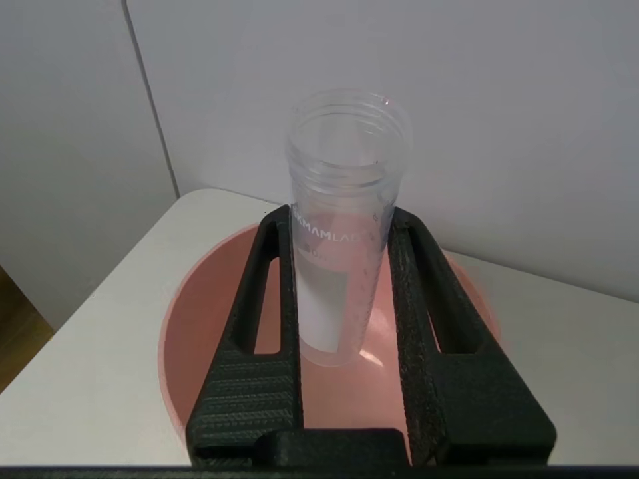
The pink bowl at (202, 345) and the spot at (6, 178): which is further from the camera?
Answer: The spot at (6, 178)
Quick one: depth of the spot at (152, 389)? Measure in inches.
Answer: 10.0 in
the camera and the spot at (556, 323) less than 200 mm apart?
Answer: No
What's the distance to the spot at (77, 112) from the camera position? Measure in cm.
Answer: 34.5 cm
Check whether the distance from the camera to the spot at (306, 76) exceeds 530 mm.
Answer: No
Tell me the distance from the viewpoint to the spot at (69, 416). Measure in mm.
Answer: 242 mm
